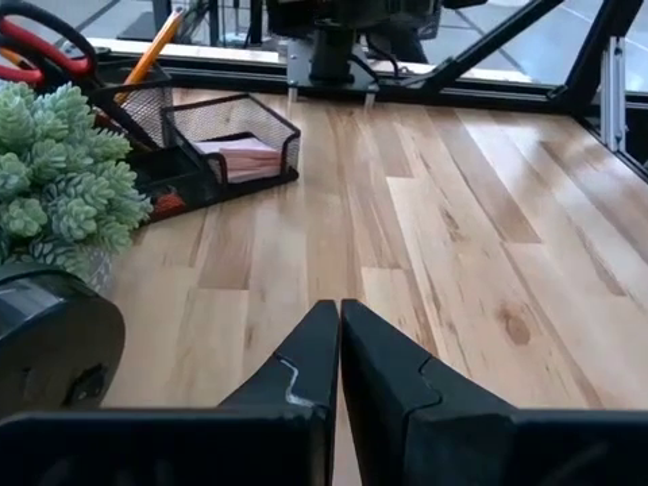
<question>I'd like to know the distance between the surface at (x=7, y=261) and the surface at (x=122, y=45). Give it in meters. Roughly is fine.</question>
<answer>approx. 0.60 m</answer>
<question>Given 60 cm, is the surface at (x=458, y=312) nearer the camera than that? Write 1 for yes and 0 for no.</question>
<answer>1</answer>
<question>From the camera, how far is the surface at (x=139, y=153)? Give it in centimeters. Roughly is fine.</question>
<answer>approx. 38 cm</answer>
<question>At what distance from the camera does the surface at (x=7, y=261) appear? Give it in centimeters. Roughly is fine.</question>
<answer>approx. 21 cm</answer>
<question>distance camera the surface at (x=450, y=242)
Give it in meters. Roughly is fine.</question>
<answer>approx. 0.40 m</answer>
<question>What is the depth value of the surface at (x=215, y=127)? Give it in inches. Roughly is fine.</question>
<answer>approx. 20 in</answer>
